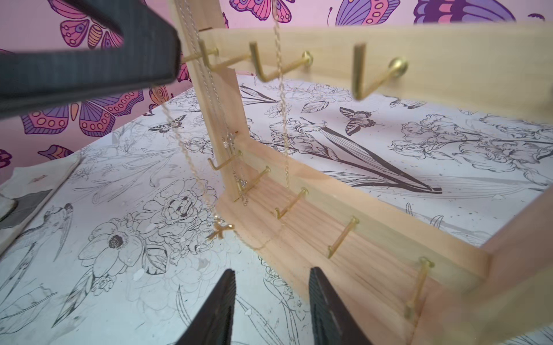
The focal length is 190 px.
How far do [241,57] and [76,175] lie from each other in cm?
43.9

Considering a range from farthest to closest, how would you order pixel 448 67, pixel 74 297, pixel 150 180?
pixel 150 180 → pixel 74 297 → pixel 448 67

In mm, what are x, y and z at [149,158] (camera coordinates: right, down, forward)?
(-234, -18, 372)

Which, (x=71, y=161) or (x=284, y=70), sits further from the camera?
(x=71, y=161)

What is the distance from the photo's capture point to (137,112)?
59.9cm

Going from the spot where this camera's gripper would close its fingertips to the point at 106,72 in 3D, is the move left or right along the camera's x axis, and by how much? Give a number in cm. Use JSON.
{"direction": "left", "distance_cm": 4.8}

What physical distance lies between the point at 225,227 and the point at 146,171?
0.210 metres

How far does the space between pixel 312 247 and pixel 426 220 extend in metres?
0.127

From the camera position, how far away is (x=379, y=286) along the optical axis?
0.163m

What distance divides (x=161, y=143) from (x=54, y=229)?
0.655ft

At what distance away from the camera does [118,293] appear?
20.1cm

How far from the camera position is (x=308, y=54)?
0.091 m

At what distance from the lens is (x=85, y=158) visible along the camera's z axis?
0.412 metres

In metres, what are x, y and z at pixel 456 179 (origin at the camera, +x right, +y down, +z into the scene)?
(0.228, 0.012, 0.238)

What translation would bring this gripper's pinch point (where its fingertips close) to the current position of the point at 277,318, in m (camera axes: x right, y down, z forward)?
(0.004, 0.068, 0.071)

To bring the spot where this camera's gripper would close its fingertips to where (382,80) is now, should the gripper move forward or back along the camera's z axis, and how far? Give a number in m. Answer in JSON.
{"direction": "back", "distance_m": 0.023}

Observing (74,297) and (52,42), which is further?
(52,42)

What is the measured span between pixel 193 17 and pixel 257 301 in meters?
0.220

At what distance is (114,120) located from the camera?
0.558 meters

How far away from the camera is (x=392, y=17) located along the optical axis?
15.69 inches

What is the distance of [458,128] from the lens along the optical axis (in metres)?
0.303

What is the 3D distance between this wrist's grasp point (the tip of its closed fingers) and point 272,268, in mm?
109

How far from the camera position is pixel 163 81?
65mm

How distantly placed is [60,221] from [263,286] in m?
0.325

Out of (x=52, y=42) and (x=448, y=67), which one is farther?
(x=52, y=42)

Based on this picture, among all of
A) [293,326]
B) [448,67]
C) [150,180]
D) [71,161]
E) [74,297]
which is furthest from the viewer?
[71,161]

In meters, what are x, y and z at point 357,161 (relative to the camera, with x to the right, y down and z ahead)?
(0.126, -0.011, 0.285)
